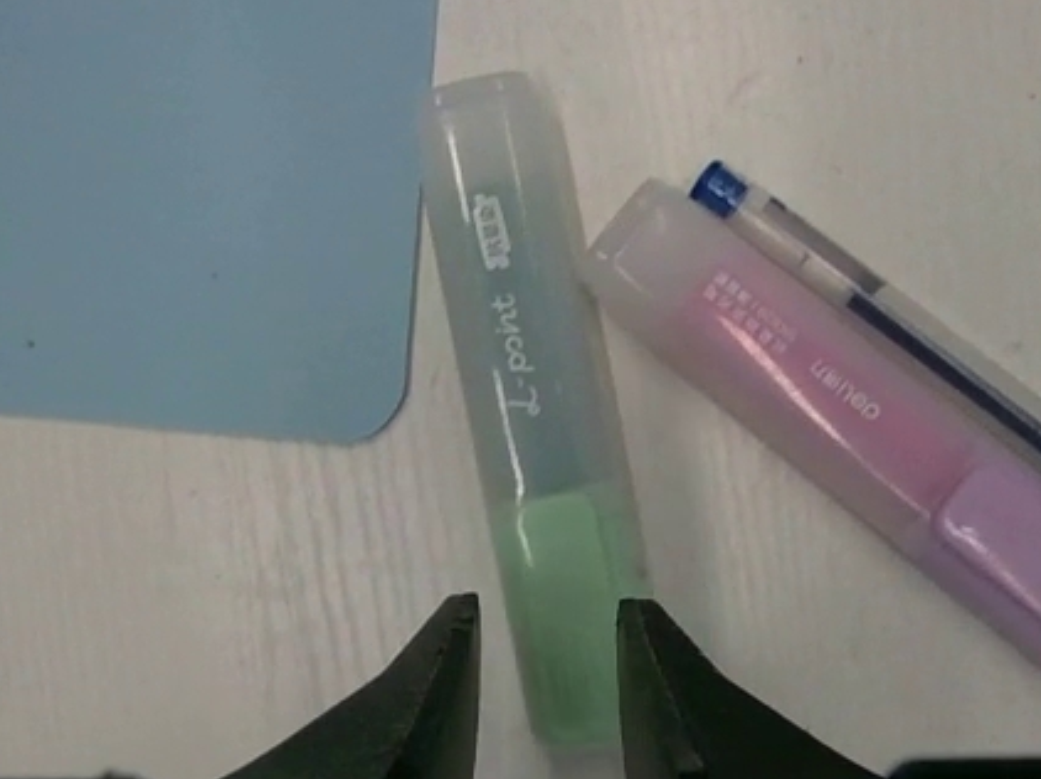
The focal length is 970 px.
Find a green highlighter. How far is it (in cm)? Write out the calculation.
Pixel: (521, 395)
Opposite edges: (476, 76), (609, 746)
Span in pixels = √((609 - 476)² + (746 - 76)²) = 683 px
Actual span ≈ 11.9 cm
Depth = focal length · actual span / span in pixels = 970 · 11.9 / 683 = 16.9 cm
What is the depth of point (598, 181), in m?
0.18
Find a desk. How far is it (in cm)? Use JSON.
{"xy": [127, 592], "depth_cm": 18.5}
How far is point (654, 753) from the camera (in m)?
0.09
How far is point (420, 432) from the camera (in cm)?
18.0
